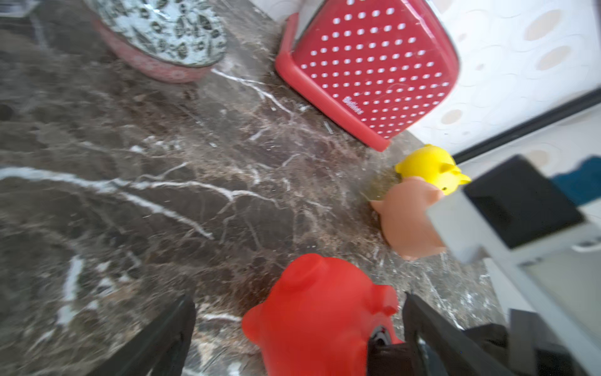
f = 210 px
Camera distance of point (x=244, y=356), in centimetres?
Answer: 18.1 centimetres
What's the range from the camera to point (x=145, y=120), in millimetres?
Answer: 203 millimetres
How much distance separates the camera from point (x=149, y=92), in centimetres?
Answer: 21.5 centimetres
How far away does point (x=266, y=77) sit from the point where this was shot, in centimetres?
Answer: 33.7 centimetres
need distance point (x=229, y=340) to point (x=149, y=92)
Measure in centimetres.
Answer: 23.5 centimetres
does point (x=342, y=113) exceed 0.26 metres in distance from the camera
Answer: Yes
